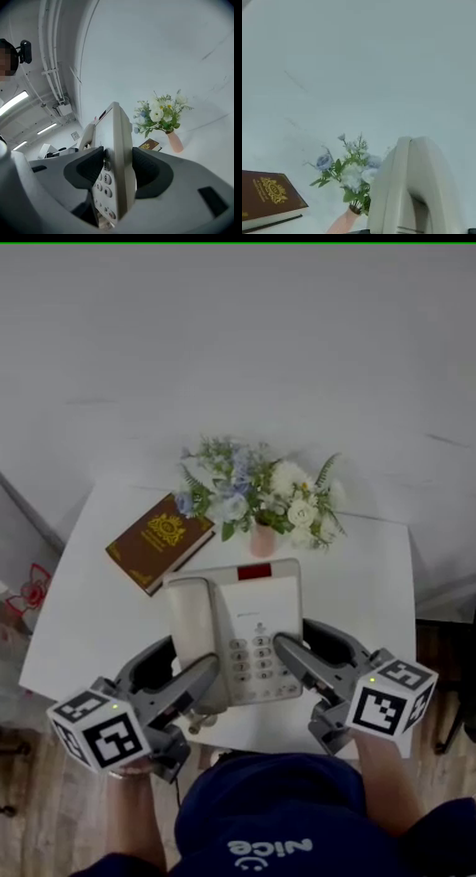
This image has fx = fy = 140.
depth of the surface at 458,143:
20.6 inches
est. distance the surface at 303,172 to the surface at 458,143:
26.0 inches
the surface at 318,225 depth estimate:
15.5 inches
